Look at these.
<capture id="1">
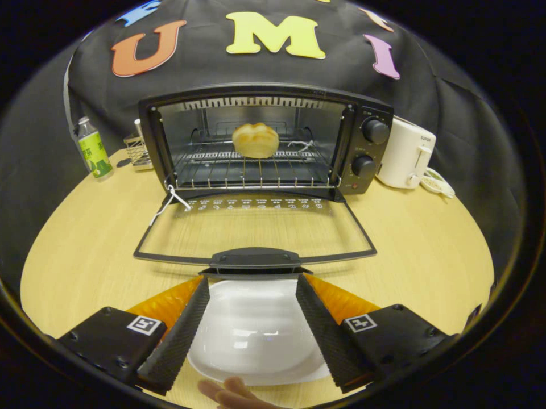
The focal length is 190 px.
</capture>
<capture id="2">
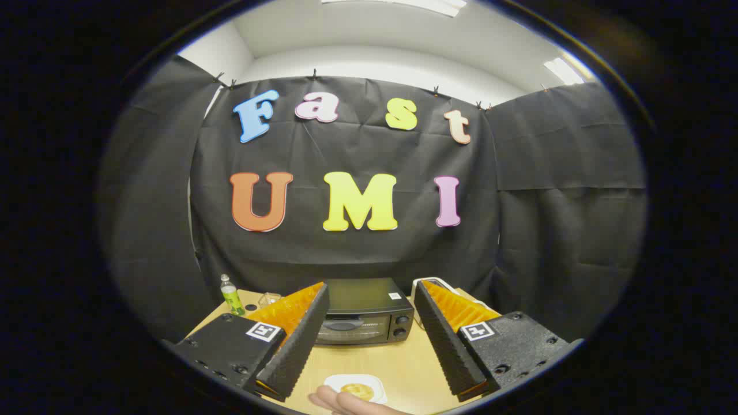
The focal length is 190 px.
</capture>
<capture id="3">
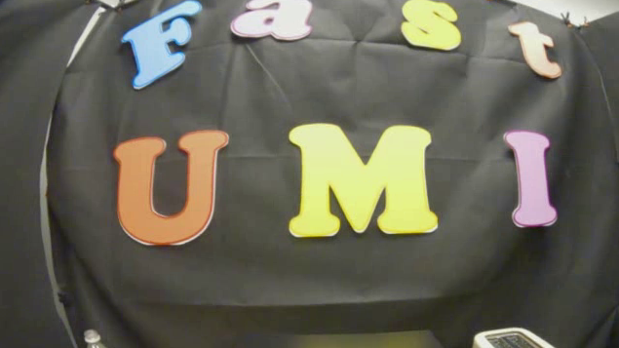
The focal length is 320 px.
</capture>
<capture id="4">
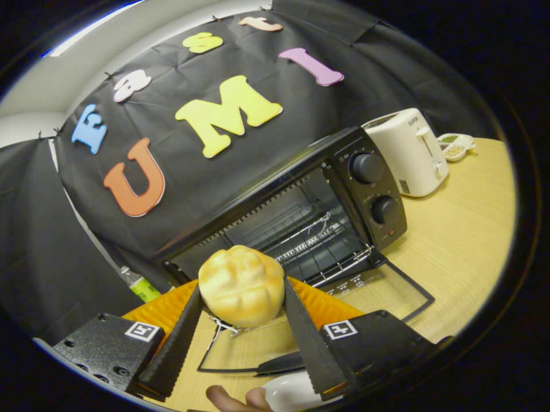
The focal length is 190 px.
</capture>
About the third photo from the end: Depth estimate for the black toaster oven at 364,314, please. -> 41.5 cm.
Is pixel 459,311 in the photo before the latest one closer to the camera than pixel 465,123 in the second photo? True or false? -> True.
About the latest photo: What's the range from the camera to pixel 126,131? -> 56.5 cm.
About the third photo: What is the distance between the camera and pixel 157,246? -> 67.9 cm.
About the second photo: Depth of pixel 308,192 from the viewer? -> 76.7 cm.
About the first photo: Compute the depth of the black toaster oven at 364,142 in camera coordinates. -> 21.5 cm.
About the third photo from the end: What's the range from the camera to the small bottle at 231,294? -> 48.0 cm.
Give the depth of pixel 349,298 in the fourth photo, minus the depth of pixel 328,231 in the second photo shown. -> -58.5 cm.
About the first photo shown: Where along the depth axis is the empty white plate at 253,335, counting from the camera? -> 12.9 cm.
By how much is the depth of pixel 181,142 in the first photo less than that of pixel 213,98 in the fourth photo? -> 31.9 cm.
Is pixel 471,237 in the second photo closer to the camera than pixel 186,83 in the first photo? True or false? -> False.
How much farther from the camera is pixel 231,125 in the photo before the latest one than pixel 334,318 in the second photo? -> 31.4 cm.
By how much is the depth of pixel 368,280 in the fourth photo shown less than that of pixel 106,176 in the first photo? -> 12.5 cm.
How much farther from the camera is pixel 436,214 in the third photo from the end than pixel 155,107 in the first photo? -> 71.3 cm.
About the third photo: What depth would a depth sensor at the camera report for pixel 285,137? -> 70.4 cm.
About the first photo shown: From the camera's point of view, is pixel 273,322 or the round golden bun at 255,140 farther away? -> The round golden bun at 255,140.
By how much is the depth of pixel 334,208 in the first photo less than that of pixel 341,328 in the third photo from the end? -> 9.2 cm.
